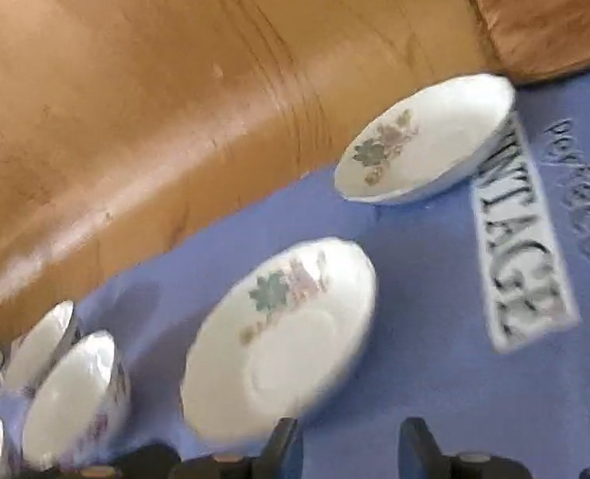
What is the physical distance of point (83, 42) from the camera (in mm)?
454

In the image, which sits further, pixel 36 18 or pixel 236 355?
pixel 36 18

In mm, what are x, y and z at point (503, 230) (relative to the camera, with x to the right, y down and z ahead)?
(96, -5, 261)

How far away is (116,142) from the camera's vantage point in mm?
520

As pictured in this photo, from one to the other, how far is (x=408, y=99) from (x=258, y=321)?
0.586 ft

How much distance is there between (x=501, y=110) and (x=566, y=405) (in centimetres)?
18.7

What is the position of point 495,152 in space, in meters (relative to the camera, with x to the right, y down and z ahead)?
(0.109, -0.049, 0.311)

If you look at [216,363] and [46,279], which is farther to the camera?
[46,279]

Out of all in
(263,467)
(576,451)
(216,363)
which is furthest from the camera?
(216,363)

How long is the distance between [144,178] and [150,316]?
0.161 meters

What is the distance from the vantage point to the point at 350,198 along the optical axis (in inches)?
12.77

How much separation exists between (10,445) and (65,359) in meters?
0.083

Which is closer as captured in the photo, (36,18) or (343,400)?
(343,400)

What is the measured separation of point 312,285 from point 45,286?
1.401 feet

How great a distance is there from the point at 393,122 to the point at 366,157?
3.3cm

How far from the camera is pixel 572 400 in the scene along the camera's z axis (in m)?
0.177

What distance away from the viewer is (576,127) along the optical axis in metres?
0.274

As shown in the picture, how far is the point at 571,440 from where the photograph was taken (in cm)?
16.8

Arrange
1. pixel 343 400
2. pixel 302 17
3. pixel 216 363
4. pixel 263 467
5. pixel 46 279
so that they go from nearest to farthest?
pixel 263 467 < pixel 343 400 < pixel 216 363 < pixel 302 17 < pixel 46 279

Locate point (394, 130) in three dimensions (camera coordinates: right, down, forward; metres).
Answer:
(0.064, -0.072, 0.380)

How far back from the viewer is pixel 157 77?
18.57 inches

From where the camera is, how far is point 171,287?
43.4cm

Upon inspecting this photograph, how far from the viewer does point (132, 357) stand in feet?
1.311
